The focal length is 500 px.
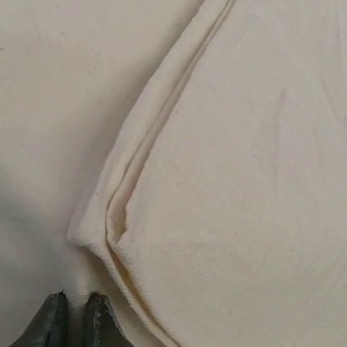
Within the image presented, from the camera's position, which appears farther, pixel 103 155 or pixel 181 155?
pixel 181 155

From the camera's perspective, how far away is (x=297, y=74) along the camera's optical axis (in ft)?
0.844

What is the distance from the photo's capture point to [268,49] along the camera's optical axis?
0.817 ft

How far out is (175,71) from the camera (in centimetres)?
21.5

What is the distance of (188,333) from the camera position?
19.2cm

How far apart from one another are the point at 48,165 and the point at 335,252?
0.495 feet

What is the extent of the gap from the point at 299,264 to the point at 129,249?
9.3cm

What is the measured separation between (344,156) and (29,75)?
0.167 meters

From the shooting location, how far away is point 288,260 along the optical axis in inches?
9.03

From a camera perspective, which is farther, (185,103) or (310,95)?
(310,95)

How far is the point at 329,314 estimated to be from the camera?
241 mm

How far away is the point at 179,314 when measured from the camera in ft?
0.625

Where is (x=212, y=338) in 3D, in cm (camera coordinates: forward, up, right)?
(19.9, -6.7, 1.6)

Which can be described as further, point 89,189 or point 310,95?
point 310,95

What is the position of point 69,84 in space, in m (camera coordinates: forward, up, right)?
(0.185, 0.033, -0.039)

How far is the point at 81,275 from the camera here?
0.511 ft
